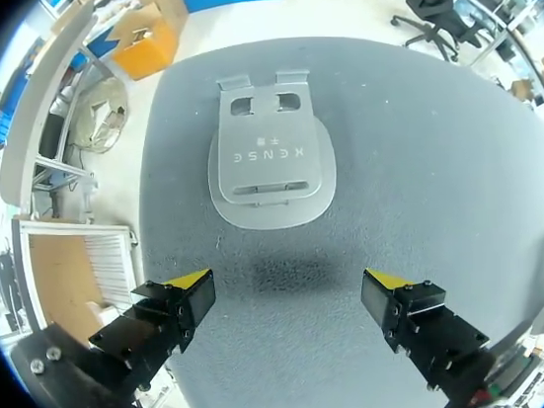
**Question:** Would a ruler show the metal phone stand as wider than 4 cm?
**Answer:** Yep.

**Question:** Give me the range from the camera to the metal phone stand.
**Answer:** About 11.6 cm.

